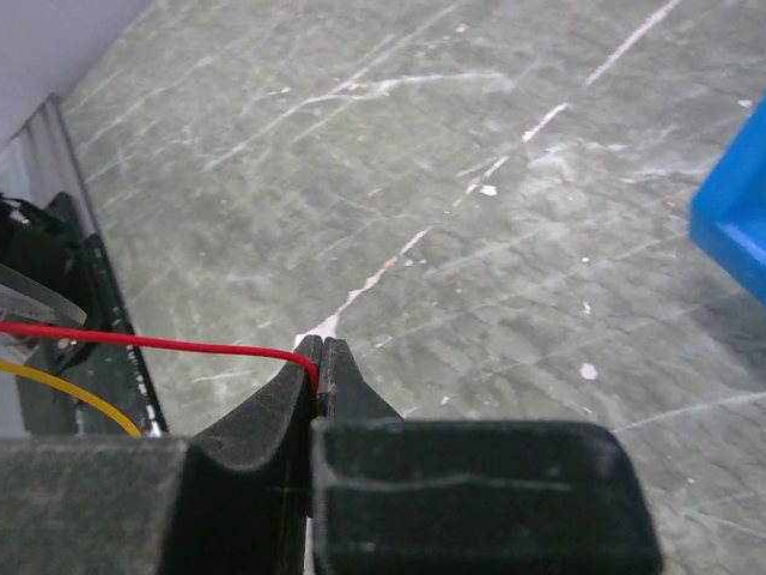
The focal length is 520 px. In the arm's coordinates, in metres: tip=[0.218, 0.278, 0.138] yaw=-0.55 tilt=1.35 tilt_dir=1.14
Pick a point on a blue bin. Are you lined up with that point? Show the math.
Blue bin: at (765, 227)
Spot straight below the gripper: (465, 424)
Offset right in the image ≈ 0.125 m
Offset up in the image ≈ 0.043 m
Image right, in the arm's axes = (cos(yaw), sin(yaw)) = (cos(-0.55), sin(-0.55)) = (0.853, -0.523)
Image up, in the arm's axes = (-sin(yaw), cos(yaw)) = (0.523, 0.853)
Move = offset right × image right + offset up × image up = 0.125 × (0.853, -0.523) + 0.043 × (0.523, 0.853) = (0.129, -0.029) m
Target = tip + move = (0.218, 0.278) + (0.129, -0.029) = (0.347, 0.249) m
Distance to move = √(0.129² + (-0.029)²) = 0.132 m
Lined up (within 0.02 m)? 0.132 ≥ 0.02, so no
